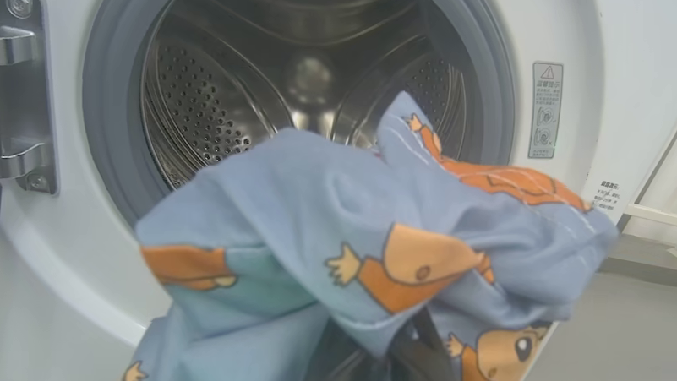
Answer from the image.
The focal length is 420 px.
Operator: How much depth separates the surface at <19, 189> from the surface at <632, 224>?
Robot: Estimated 103.8 cm.
Operator: What's the camera's distance to the surface at <3, 194>?
Robot: Looks like 31.7 cm.
Operator: how far away is the surface at <19, 189> from the surface at <632, 224>
Robot: Looks like 164.0 cm.
Operator: Give the depth of the surface at <57, 326> relative to the camera.
Robot: 36.3 cm from the camera.
